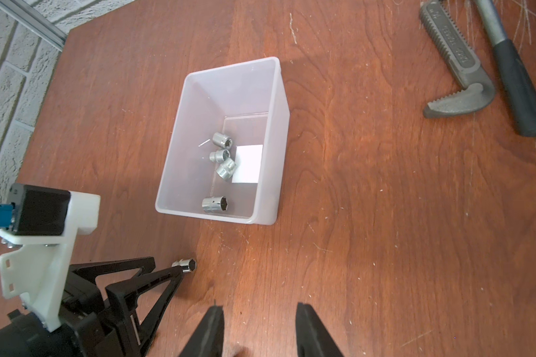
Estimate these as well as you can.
If each object's y is its pixel distance from the top edge of the image, which is farther from zero, the white bracket at (34, 268) or the silver socket at (213, 204)?
The white bracket.
Shifting the silver socket at (213, 204) which way, right or left in the camera view, would widen the horizontal gap between it and the white bracket at (34, 268)?
Right.
In a depth visualization where nearer surfaces are drawn brighter, which would appear brighter, the silver socket at (213, 204) or the white bracket at (34, 268)?
The white bracket.
An arrow drawn on the photo from the silver socket at (213, 204) to the white bracket at (34, 268) points which way horizontally, right or left?
Left.
